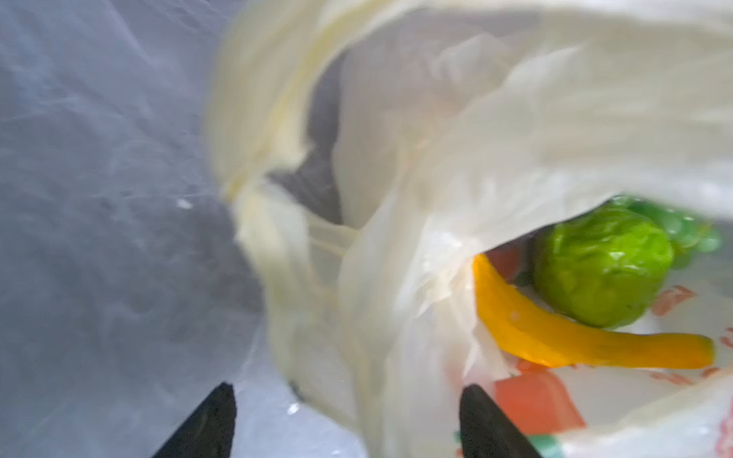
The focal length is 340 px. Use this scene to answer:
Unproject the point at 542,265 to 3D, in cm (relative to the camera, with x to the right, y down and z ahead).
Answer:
(9.9, 1.9, 19.4)

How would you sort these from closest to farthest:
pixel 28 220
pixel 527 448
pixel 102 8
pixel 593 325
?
pixel 527 448
pixel 28 220
pixel 102 8
pixel 593 325

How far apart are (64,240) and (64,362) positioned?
4.4 centimetres

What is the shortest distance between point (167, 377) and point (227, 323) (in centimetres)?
3.0

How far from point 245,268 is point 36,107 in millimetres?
107

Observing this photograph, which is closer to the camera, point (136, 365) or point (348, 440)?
point (136, 365)

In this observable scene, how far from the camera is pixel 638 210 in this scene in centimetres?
18.6

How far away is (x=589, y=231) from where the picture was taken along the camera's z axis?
0.181 m

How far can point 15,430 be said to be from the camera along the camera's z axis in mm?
118

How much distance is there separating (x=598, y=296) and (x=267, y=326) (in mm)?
168

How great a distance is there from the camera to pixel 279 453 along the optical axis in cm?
15.5

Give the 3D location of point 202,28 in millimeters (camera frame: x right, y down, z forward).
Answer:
(-85, -97, 165)

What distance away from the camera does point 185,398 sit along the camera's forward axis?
142 mm

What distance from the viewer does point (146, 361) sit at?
0.138 metres

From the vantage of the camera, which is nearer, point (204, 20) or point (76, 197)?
point (76, 197)

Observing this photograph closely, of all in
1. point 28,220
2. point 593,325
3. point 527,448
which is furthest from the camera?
point 593,325

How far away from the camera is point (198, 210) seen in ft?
0.504

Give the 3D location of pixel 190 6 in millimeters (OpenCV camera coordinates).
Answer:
(-91, -108, 164)

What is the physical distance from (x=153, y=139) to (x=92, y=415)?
0.356 ft

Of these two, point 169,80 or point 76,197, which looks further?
point 169,80

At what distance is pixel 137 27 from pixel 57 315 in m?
0.125

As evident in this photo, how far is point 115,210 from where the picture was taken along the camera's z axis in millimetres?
139

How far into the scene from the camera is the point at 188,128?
156 millimetres
